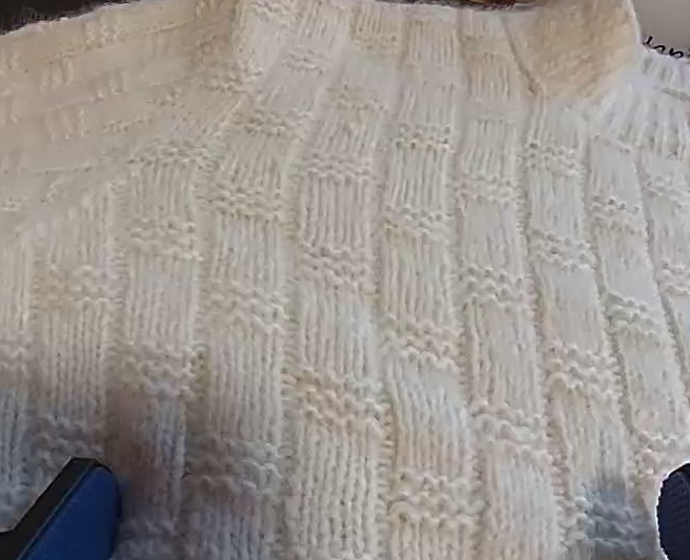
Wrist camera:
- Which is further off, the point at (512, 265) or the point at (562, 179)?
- The point at (562, 179).
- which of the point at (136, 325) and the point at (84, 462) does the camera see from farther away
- The point at (136, 325).
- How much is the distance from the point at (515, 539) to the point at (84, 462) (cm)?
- 7.8 cm.
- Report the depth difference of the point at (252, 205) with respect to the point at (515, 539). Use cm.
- 5.0 cm.
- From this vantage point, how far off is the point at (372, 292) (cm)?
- 14.6 cm.
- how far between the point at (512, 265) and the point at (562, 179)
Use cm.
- 4.3 cm.
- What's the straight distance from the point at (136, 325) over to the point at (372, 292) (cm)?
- 5.3 cm.
